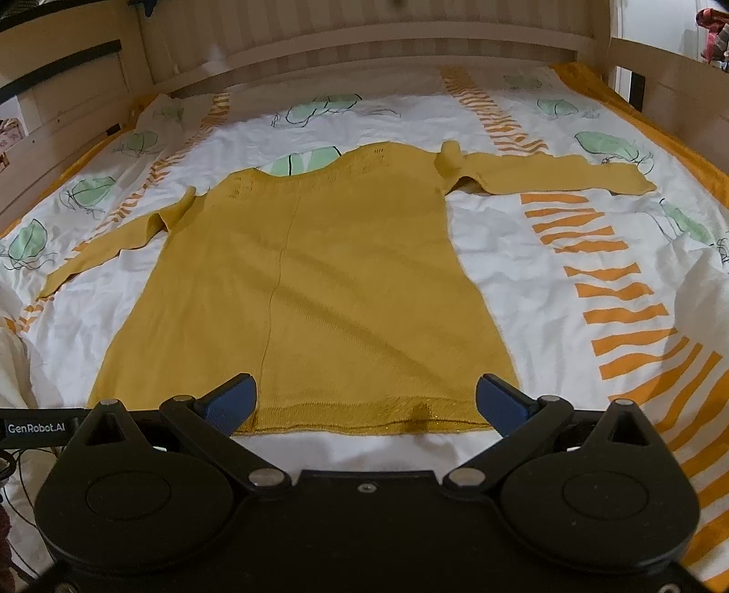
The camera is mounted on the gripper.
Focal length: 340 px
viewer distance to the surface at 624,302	233mm.
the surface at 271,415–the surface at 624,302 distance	296mm.
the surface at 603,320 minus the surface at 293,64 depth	-775mm.
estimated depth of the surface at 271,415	205mm.
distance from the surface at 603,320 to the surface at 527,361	82mm.
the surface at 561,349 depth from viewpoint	215mm.
